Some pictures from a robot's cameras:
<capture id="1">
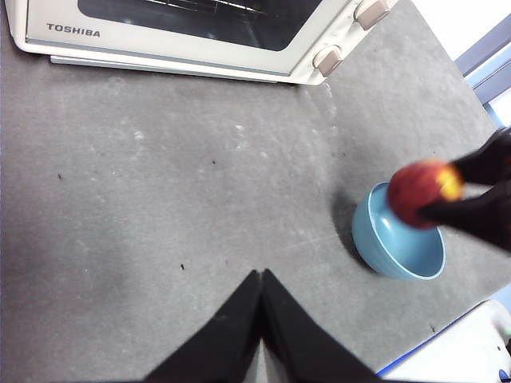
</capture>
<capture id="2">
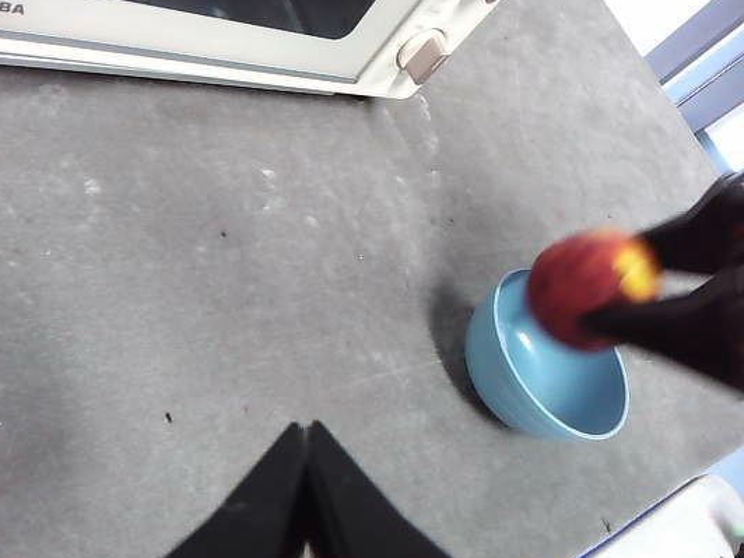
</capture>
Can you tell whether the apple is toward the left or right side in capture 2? Right.
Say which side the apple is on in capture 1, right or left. Right.
